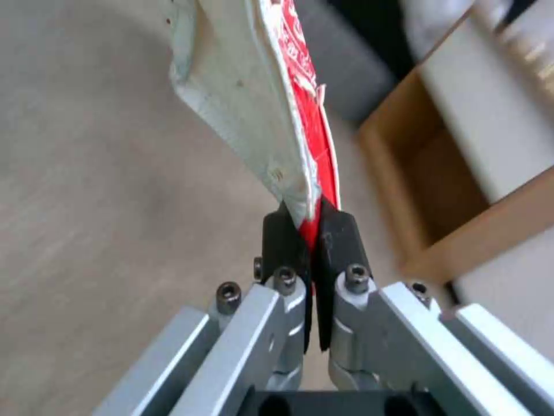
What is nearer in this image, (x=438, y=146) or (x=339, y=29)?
(x=339, y=29)

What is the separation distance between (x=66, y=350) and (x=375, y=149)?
2.873 feet

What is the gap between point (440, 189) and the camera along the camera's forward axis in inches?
37.91

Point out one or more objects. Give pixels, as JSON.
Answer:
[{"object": "wrapper", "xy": [288, 86]}]

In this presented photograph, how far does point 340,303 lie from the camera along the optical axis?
0.296 ft

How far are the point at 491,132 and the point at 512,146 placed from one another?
0.05 metres

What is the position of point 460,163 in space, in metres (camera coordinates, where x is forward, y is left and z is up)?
(0.922, -0.610, 0.114)

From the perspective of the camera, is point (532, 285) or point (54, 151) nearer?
point (54, 151)

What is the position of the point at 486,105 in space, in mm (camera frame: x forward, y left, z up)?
(673, -509, 189)

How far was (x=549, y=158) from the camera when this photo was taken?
573 mm

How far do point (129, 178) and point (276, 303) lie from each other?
1.127 feet

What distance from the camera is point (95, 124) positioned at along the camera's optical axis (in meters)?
0.36

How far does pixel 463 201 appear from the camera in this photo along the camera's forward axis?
0.90 metres

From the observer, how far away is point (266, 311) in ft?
0.25

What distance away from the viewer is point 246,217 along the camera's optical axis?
18.28 inches

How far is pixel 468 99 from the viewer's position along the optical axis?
2.318 ft

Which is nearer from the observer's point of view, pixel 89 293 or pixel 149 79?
pixel 89 293

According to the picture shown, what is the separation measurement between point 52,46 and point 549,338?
3.947 feet
